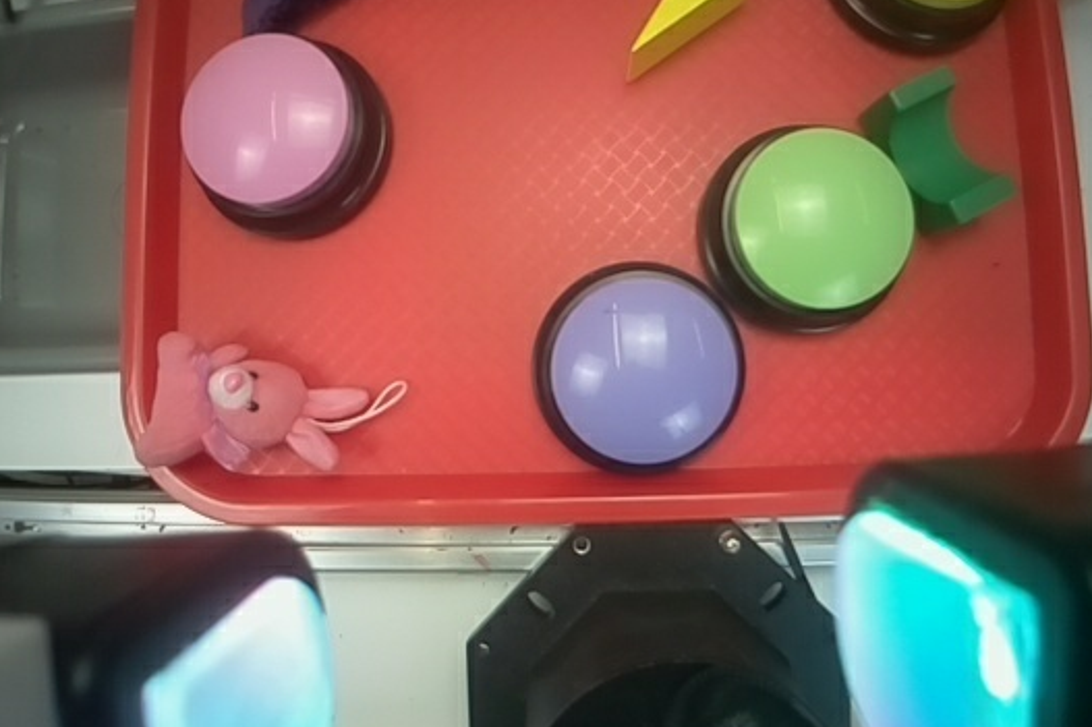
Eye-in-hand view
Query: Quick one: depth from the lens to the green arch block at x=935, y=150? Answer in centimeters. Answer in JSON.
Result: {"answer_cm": 28.8}
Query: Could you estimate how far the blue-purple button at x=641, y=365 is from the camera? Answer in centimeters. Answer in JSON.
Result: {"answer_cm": 25.5}
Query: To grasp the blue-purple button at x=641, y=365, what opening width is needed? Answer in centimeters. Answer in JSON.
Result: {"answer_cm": 8.1}
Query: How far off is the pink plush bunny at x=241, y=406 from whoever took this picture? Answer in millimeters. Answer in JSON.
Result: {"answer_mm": 260}
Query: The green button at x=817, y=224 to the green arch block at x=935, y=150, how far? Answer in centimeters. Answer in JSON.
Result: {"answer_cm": 7.4}
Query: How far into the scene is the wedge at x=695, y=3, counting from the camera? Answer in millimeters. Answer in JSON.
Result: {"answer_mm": 277}
